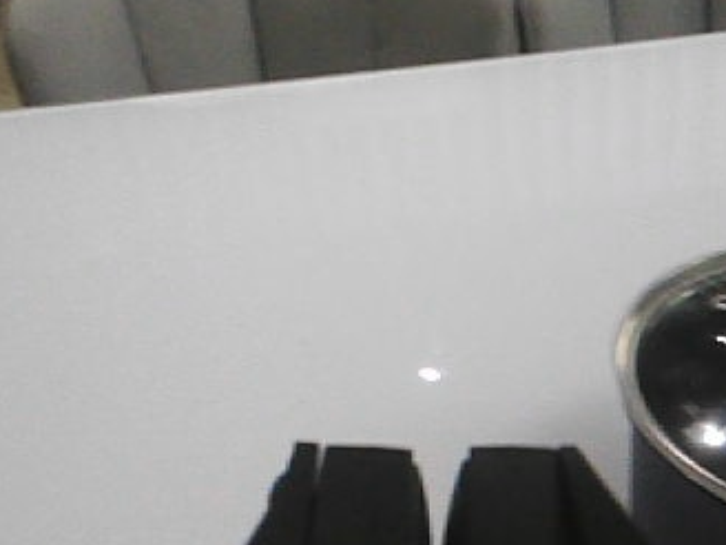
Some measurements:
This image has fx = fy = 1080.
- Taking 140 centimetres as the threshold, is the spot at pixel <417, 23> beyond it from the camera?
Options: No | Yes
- No
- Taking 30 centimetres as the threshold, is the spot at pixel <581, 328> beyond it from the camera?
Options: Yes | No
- Yes
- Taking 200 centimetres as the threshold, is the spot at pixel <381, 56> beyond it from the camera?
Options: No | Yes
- No
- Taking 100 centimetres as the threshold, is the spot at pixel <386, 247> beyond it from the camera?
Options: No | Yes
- No
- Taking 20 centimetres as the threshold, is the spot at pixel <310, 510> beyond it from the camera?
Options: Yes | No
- No
